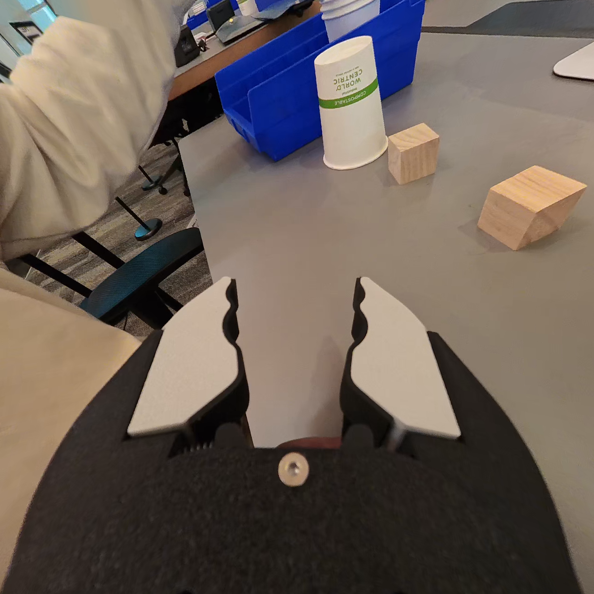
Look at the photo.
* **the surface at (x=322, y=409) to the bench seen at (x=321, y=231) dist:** 18.7 cm
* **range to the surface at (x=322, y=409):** 17.8 cm
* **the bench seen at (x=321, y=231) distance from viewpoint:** 28.3 cm
